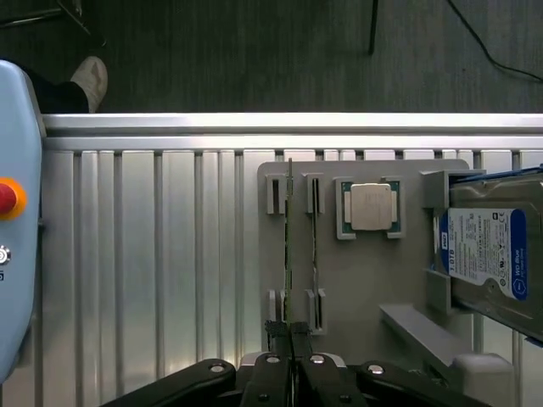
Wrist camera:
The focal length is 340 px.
What distance is pixel 490,114 from the camera at? Answer in a sentence.
Answer:
Looking through the camera, pixel 490,114 is about 336 mm away.
What is the depth value of pixel 493,307? Answer in a sentence.
Answer:
The range from the camera to pixel 493,307 is 238 mm.
Estimate how far from the lens pixel 129,297 is. Answer in a sentence.
Answer:
The distance between the camera and pixel 129,297 comes out to 325 mm.
How far is pixel 498,268 to pixel 490,114? Answer in a sentence.
Answer:
Pixel 490,114 lies at a distance from pixel 498,268 of about 184 mm.
What's the 3D distance pixel 326,320 to pixel 333,334? Answer in a sentence.
Answer:
Between pixel 326,320 and pixel 333,334, the distance is 27 mm.
Tell me the distance between pixel 57,262 and pixel 493,307. Answer in a sentence.
Answer:
Between pixel 57,262 and pixel 493,307, the distance is 380 mm.
depth from camera for pixel 333,334
Answer in a sentence.
Answer:
In this image, the depth of pixel 333,334 is roughly 322 mm.
Say the depth of pixel 57,262. Answer in a sentence.
Answer:
Relative to the camera, pixel 57,262 sits at a depth of 324 mm.
